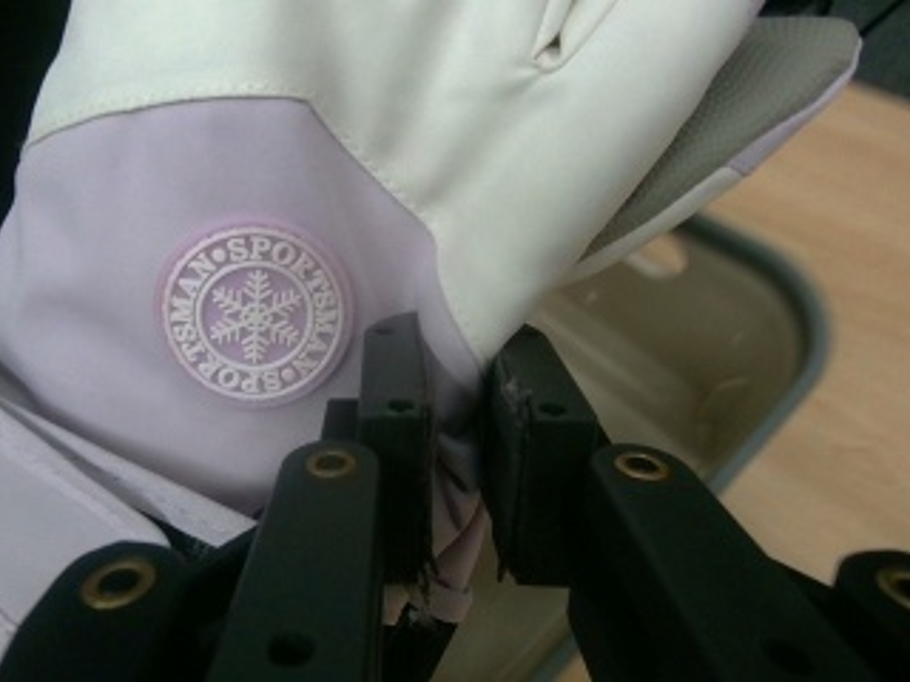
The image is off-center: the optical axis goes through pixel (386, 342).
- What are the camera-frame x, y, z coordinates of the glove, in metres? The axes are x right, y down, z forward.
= (-0.004, -0.024, 0.089)
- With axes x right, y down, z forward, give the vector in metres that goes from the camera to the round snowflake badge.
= (-0.019, -0.004, 0.090)
